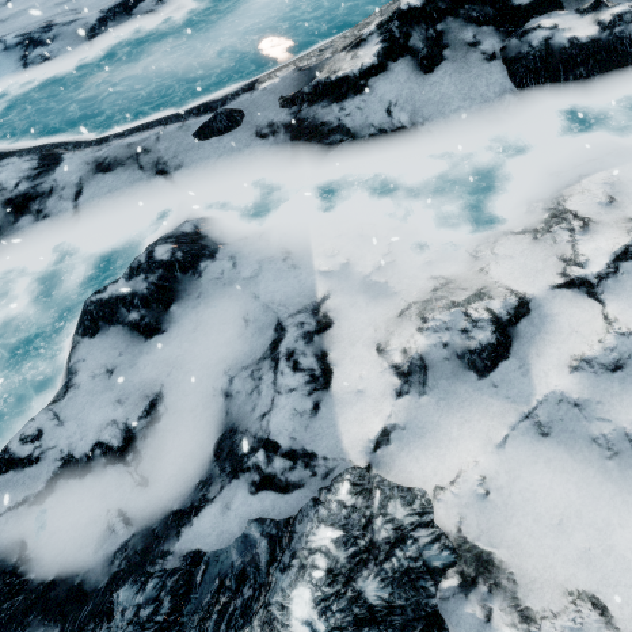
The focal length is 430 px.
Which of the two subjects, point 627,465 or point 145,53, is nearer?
point 627,465

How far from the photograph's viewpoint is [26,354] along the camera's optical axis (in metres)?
5.74

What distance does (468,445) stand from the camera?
127 inches

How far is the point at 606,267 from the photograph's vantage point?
345 cm

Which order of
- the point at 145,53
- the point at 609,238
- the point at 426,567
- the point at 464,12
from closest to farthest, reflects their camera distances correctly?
the point at 426,567
the point at 609,238
the point at 464,12
the point at 145,53

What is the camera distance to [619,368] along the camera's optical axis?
10.1ft

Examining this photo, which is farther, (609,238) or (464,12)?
(464,12)

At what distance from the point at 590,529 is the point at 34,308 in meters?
6.66

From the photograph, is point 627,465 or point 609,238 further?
point 609,238

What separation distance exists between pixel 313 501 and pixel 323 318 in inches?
66.3

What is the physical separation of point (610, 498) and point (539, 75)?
5021 mm

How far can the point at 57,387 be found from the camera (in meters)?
5.04

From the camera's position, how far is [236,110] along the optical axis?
265 inches

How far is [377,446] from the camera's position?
11.1 ft

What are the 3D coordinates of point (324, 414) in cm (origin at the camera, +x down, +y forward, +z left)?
(78, 361, -8)

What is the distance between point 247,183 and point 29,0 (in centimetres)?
1770

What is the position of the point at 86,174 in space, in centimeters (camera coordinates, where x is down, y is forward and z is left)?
(-232, 705, 371)

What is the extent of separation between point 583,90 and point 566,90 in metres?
0.20

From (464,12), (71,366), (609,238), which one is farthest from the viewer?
(464,12)

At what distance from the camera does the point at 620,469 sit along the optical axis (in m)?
2.90

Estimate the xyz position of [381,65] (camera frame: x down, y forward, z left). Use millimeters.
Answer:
(-3538, 5826, -934)

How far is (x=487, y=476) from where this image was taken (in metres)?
3.09

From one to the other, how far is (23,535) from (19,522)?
132 mm
